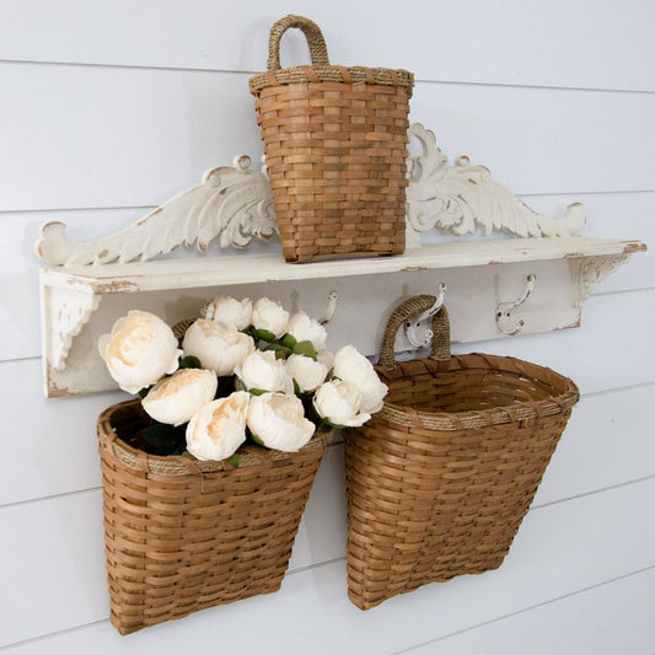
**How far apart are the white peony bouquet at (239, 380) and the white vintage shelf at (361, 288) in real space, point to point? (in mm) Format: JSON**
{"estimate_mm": 322}

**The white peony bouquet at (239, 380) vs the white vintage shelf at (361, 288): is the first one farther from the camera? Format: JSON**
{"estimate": false}

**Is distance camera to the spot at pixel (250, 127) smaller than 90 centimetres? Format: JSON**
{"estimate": false}

